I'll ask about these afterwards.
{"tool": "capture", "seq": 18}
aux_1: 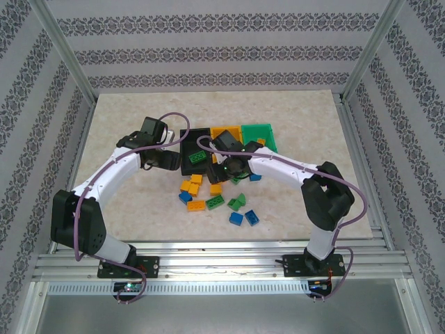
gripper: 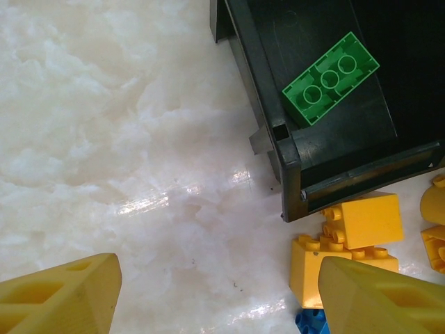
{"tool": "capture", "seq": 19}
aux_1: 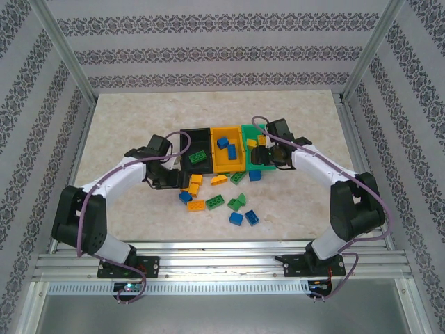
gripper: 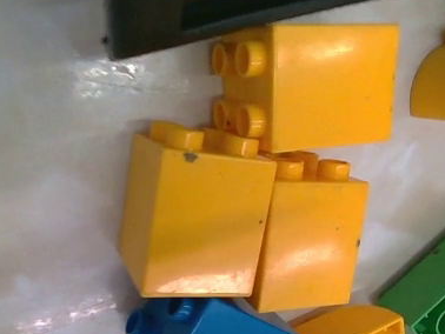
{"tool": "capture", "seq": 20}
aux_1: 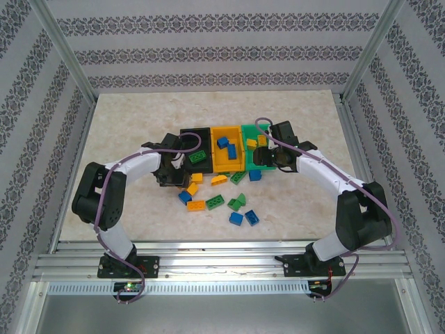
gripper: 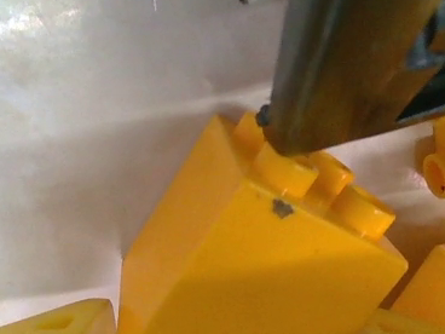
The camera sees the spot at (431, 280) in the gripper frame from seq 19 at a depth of 180 millimetres.
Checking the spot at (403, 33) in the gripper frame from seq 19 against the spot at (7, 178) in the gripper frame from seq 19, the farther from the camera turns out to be the spot at (403, 33) in the gripper frame from seq 19.
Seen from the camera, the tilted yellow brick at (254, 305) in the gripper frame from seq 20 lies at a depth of 79 millimetres.
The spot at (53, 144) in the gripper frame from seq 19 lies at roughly 129 millimetres from the camera.
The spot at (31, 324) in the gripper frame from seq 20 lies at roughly 79 millimetres from the camera.
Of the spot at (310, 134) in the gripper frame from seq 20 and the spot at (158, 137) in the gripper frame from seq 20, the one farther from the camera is the spot at (158, 137) in the gripper frame from seq 20.
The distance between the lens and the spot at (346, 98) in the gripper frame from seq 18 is 210 millimetres.
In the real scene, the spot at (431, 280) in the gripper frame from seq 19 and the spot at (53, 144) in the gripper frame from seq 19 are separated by 147 millimetres, point to point.
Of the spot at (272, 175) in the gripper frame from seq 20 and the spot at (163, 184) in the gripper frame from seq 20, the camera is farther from the spot at (163, 184) in the gripper frame from seq 20.
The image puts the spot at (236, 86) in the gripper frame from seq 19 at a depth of 134 millimetres.
